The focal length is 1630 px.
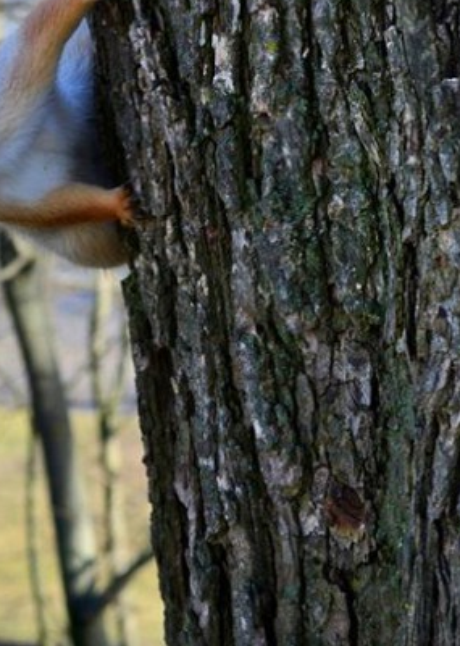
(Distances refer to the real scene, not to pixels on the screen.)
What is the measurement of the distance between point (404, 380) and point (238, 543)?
1.10 ft

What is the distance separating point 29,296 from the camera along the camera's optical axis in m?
6.64

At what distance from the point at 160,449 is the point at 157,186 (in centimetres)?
36

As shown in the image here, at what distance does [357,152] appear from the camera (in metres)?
1.90

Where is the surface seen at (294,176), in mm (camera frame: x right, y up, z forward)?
(76, 173, 1943)

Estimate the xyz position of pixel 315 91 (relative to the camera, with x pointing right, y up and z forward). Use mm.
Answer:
(98, 268, 1904)

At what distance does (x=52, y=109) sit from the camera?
2813 mm

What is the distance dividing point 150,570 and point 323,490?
11.0m

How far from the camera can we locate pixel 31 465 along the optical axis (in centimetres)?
890

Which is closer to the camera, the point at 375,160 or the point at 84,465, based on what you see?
the point at 375,160

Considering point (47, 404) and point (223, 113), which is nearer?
point (223, 113)

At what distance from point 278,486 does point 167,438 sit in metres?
0.21

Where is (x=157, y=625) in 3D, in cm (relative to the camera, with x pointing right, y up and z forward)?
(-57, -236, 1268)

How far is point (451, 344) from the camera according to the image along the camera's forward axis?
188 cm

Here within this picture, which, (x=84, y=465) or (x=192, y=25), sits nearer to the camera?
(x=192, y=25)

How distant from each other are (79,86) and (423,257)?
3.48 feet

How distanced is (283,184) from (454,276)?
0.24m

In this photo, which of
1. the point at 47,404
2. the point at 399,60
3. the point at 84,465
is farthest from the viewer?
the point at 84,465

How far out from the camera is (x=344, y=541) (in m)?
2.03

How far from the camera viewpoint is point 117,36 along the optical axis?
212cm

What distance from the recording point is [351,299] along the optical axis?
6.39 ft

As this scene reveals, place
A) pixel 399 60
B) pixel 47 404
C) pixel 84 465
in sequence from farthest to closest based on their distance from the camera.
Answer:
1. pixel 84 465
2. pixel 47 404
3. pixel 399 60

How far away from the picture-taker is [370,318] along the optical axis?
194cm
